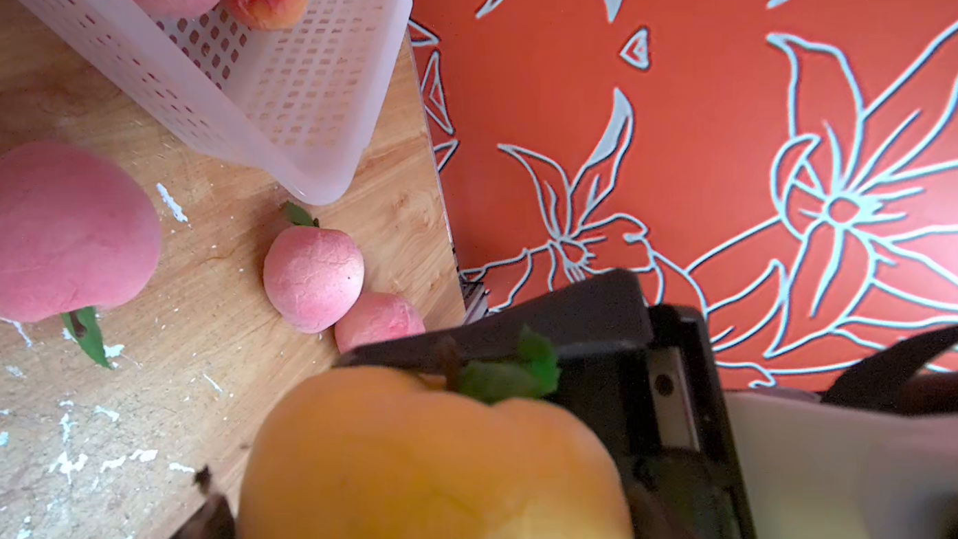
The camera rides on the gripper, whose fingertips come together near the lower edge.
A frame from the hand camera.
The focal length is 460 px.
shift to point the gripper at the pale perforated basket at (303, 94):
Left 77 millimetres; up 37 millimetres
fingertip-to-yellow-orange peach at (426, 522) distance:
30 millimetres
